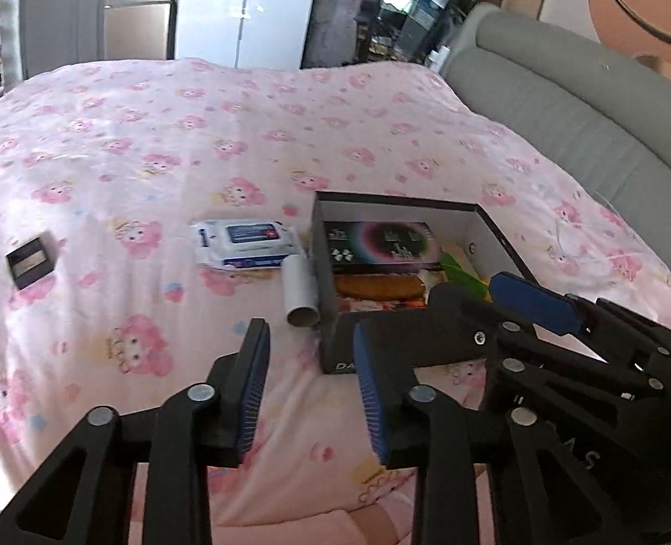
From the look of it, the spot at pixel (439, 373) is 423 mm from the camera.
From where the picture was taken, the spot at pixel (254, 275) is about 468 mm away.
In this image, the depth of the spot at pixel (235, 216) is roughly 546 mm.
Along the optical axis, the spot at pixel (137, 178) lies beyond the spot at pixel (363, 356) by 441 mm.
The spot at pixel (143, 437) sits 62 mm from the camera.
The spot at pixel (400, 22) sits 1682 mm from the camera.
